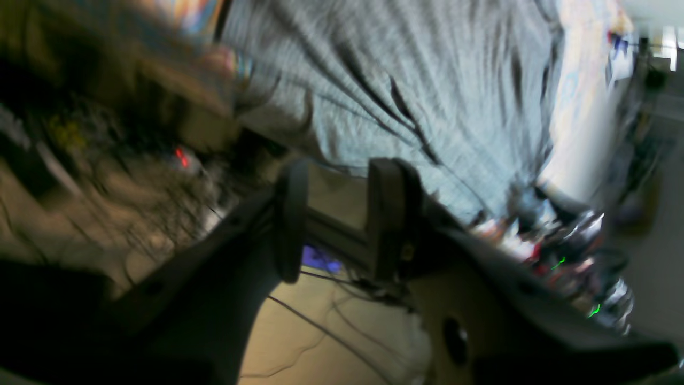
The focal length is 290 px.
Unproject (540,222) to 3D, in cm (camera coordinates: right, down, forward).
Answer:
(43.4, 6.1, 65.1)

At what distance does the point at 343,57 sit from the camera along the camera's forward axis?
25.9cm

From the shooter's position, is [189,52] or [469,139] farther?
[469,139]

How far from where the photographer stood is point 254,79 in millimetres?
215

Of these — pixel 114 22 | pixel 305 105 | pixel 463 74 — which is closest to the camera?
pixel 114 22

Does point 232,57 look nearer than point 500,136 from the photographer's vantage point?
Yes

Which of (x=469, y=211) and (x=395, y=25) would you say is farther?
(x=469, y=211)

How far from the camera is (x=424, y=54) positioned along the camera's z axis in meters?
0.328

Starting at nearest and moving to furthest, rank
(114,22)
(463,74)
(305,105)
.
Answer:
(114,22)
(305,105)
(463,74)

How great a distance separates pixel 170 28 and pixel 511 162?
1.802 feet

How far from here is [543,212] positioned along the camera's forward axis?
656 mm

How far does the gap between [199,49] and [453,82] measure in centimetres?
30.3

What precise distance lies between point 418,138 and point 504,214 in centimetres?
32.4

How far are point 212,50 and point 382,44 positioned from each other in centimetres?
16.2

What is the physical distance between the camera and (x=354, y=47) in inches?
10.38

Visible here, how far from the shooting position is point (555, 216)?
0.699m

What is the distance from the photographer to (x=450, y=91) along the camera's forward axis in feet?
1.230

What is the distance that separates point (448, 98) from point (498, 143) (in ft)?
0.571

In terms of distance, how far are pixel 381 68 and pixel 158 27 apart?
7.50 inches

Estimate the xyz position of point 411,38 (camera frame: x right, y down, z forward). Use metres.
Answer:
(0.067, -0.167, 0.309)

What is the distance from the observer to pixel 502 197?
545 millimetres

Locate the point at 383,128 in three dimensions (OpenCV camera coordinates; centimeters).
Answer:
(3.8, -7.2, 31.0)

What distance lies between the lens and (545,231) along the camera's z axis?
67.6 cm
